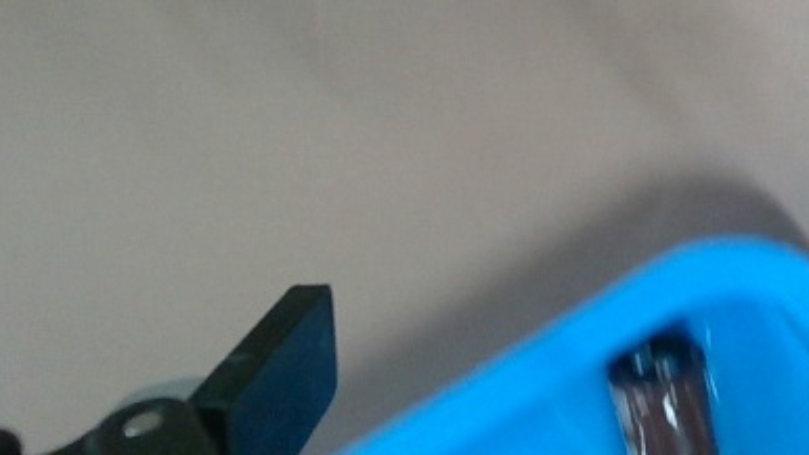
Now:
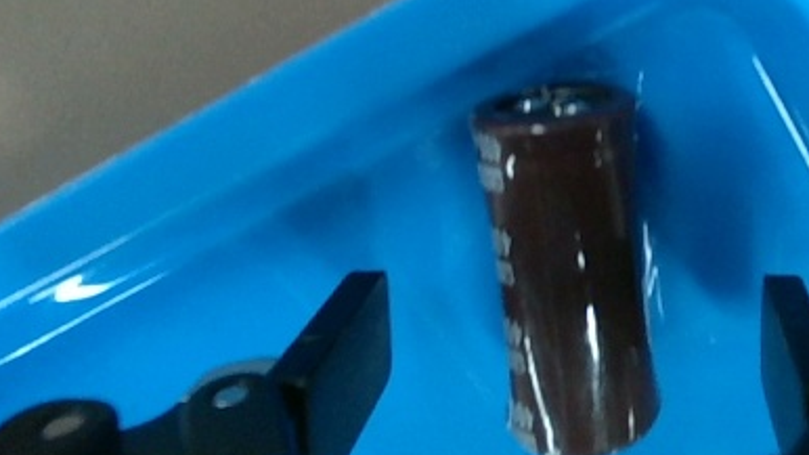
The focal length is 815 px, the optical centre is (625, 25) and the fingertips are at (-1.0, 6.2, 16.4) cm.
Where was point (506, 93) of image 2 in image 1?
[625, 355]
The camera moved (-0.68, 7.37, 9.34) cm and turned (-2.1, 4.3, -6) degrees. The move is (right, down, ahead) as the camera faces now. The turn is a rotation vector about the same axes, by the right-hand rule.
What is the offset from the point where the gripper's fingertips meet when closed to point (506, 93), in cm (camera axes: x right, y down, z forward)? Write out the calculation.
In image 1: (625, 355)
Lens distortion: small
Corrected for the turn = (625, 355) rotated by (2.1, -4.3, 6) degrees = (532, 317)
Disparity in y = 317 - 93 = 224 px
Pixels from centre = 317 - 25 = 292 px
Depth = (focal length * move down - pixels from centre * move ahead) / disparity = (815 * 7.37 - 292 * 9.34) / 224 = (6006.55 - 2727.28) / 224 = 3279.27 / 224 = 14.6 cm
Right of the camera = (x - centre x) * depth / focal length = (506 - 625) * 14.6 / 815 = -2.1 cm
Down from the camera = (y - centre y) * depth / focal length = (93 - 25) * 14.6 / 815 = 1.2 cm
Offset = (right, down, depth) - fingertips = (-2.1, 1.2, 14.6) - (-1.0, 6.2, 16.4) = (-1.1, -5.0, -1.8) cm
Between the fingers? no
